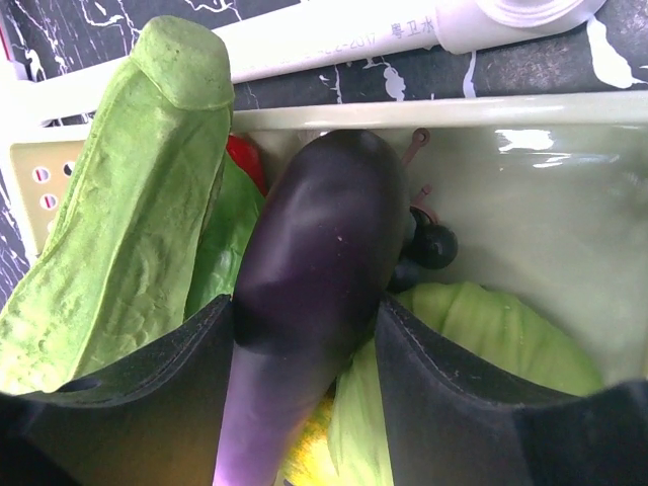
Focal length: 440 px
**Depth estimate for the spot at pixel <388, 394>, please. (Unit: m)**
0.12

**I want to know how far the spot at pixel <427, 179> is from the camera. (Unit: m)**
0.18

**Work out whether the spot at pixel <617, 349> or the spot at pixel <455, 373> is the more distant one.**
spot at pixel <617, 349>

**I'd like the distance from the camera to the spot at pixel <512, 134>. (Unit: m)**
0.16

**Identify the one closer to the camera: the spot at pixel <179, 259> or the spot at pixel <617, 324>.**
spot at pixel <179, 259>

